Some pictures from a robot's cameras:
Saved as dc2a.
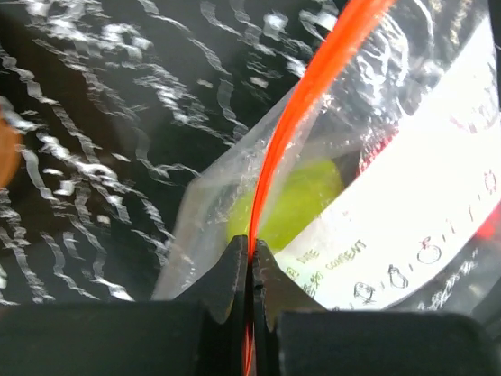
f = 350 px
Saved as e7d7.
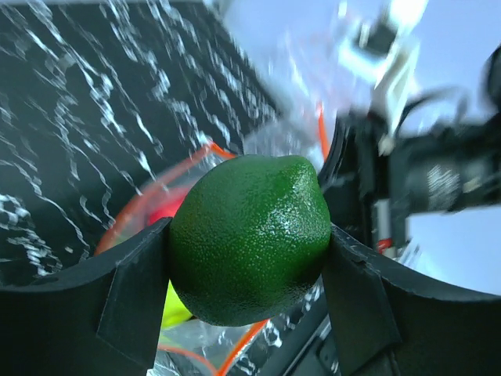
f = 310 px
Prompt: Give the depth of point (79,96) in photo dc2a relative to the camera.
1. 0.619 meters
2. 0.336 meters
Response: 2. 0.336 meters

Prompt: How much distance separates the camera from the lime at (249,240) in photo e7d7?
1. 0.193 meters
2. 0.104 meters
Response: 2. 0.104 meters

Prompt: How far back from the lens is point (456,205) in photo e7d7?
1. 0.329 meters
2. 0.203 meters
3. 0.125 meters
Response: 2. 0.203 meters

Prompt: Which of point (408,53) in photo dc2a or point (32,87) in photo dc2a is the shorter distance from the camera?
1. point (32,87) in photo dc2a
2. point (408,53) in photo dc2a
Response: 2. point (408,53) in photo dc2a

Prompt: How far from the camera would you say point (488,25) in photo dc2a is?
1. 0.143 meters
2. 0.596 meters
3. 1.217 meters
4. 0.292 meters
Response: 4. 0.292 meters

